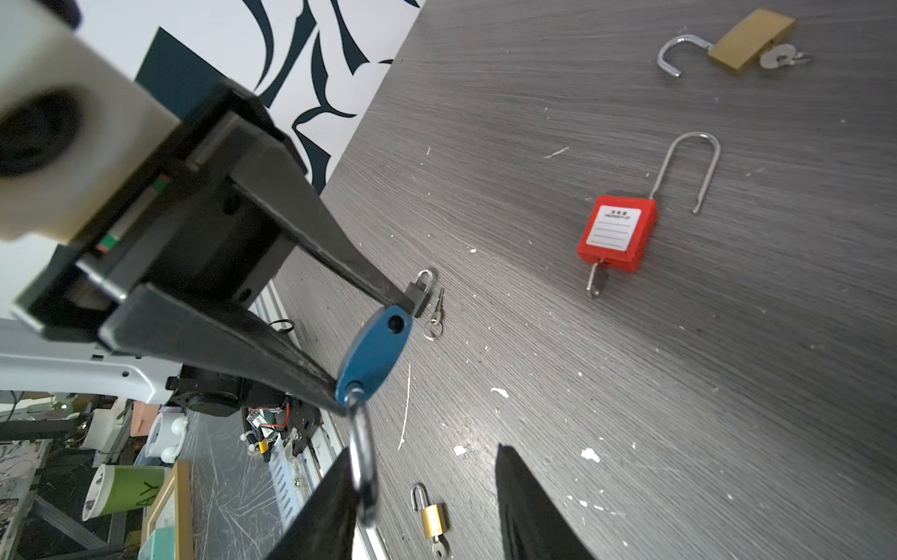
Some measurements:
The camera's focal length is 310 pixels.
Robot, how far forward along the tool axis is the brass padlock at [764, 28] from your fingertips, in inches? 7.9 inches
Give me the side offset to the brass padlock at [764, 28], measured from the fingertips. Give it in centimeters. 23.1 centimeters to the right
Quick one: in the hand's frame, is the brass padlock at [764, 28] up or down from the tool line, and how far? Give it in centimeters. 13.6 centimeters up
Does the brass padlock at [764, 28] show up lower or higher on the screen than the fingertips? higher
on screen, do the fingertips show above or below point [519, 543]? above
